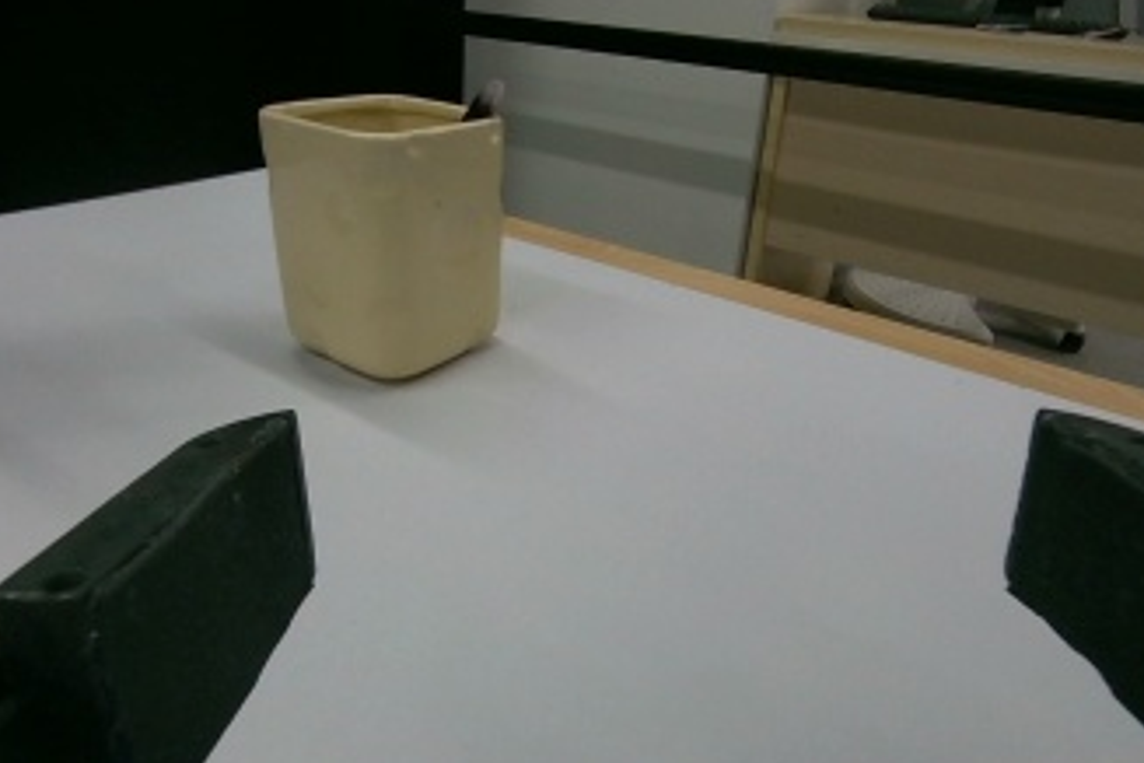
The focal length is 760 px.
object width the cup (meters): 0.10
